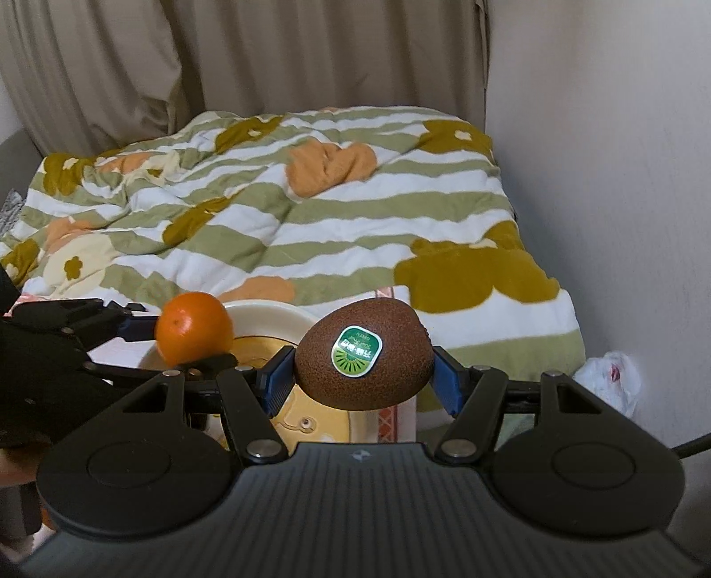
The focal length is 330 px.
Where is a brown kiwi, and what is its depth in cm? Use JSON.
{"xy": [363, 360], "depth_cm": 11.8}
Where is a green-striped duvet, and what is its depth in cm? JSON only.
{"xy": [267, 214], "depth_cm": 66.4}
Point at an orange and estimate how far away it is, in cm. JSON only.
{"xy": [194, 329], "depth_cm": 19.5}
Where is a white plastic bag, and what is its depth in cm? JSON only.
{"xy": [609, 374], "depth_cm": 45.2}
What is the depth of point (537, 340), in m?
0.35
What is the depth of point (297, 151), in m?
0.77
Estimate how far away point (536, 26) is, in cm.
56.1
